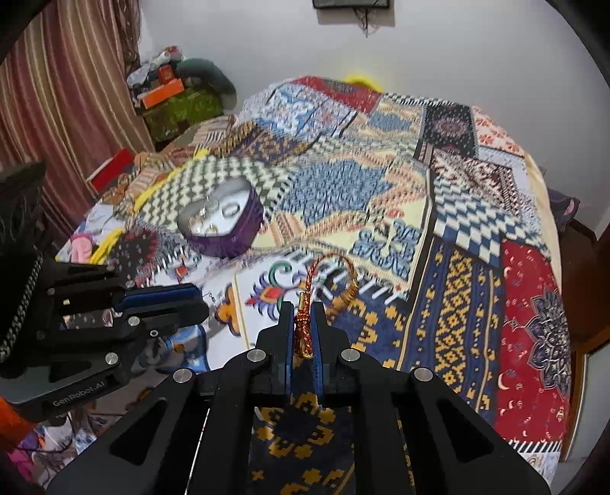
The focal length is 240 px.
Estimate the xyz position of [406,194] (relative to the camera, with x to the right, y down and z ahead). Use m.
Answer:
(0.107, -0.056, 0.208)

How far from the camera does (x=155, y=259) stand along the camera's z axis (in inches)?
9.83

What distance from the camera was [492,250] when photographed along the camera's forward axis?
6.87 inches

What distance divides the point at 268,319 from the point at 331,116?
50.3 centimetres

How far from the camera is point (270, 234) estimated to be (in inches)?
9.72

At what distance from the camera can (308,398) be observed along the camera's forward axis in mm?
112

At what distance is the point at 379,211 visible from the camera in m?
0.199

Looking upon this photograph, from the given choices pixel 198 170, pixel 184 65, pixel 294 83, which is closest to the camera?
pixel 198 170

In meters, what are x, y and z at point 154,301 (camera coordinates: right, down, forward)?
(-0.086, 0.030, 0.122)

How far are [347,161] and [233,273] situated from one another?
0.221 meters

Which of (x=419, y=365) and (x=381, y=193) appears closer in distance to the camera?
(x=419, y=365)

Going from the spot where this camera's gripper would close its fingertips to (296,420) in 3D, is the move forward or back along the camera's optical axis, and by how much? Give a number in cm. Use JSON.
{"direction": "back", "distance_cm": 2.6}

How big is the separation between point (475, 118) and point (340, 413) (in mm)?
689

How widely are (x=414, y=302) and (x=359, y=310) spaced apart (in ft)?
0.150

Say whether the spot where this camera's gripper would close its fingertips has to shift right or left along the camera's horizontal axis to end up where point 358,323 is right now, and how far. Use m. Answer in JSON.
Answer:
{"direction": "right", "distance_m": 0.039}

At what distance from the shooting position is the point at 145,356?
0.135 m

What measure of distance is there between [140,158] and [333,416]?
114.5 cm

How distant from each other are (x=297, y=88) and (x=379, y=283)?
56.6 cm

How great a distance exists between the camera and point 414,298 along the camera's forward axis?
15.8 centimetres

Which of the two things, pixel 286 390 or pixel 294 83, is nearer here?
pixel 286 390

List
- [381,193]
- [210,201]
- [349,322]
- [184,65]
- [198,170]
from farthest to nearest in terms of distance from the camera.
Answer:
[184,65] > [198,170] > [210,201] > [381,193] > [349,322]

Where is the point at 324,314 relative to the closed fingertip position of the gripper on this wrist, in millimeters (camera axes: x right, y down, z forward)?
(12, -7, -22)

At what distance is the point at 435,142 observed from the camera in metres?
0.436

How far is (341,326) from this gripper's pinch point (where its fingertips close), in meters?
0.032

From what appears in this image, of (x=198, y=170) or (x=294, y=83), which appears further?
(x=294, y=83)

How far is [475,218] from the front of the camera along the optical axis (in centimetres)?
19.8

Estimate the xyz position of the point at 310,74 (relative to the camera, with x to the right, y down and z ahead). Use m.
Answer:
(0.077, -1.054, 1.103)
